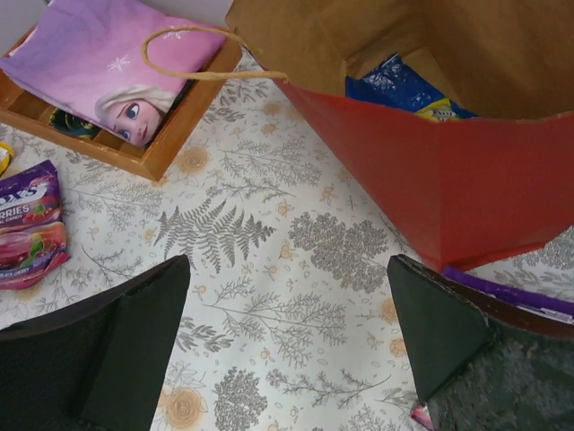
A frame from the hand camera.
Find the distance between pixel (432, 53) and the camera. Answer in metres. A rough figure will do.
about 0.48 m
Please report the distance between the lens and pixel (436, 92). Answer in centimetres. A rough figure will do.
about 47 cm
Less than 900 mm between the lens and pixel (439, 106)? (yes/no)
yes
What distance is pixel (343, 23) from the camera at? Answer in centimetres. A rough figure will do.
about 42 cm
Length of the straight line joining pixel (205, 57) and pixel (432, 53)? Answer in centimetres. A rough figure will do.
about 31 cm
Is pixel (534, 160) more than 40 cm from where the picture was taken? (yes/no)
no
